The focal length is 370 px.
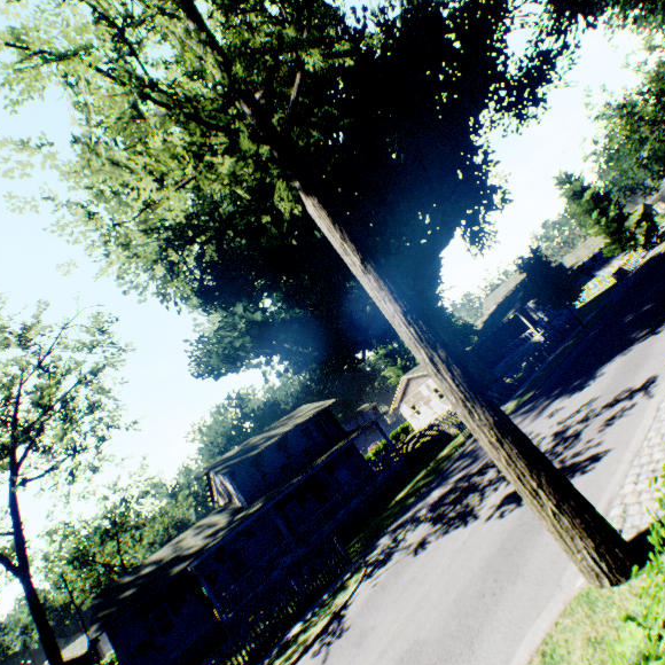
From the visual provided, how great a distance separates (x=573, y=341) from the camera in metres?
27.5

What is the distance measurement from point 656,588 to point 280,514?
28275mm

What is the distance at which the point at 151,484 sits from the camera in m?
56.9

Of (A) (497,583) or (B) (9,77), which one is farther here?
(A) (497,583)

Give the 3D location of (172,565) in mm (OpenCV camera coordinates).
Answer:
(-10473, 15255, 24217)

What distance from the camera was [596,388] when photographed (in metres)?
14.6

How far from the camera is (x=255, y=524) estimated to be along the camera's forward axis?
26794 millimetres

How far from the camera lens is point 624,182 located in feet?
251

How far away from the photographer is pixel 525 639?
19.8ft

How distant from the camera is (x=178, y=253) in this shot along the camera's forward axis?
68.8 feet

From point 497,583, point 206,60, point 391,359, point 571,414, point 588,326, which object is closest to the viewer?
point 206,60

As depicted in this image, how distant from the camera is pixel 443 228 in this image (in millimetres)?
29503

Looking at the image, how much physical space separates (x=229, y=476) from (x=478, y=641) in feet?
79.9

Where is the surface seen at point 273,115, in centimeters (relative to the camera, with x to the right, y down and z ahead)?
(-164, -604, 1011)

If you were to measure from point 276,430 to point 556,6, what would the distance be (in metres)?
36.2

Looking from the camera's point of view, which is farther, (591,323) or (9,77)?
(591,323)

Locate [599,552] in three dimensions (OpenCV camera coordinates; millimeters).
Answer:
(4109, 3381, 5702)

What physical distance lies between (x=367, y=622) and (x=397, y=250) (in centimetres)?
1921

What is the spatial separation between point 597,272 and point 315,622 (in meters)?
62.6

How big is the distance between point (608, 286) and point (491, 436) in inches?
2067

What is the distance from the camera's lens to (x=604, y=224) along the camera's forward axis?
5000 cm

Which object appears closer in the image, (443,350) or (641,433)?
(443,350)

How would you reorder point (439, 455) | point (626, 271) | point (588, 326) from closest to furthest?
point (439, 455), point (588, 326), point (626, 271)
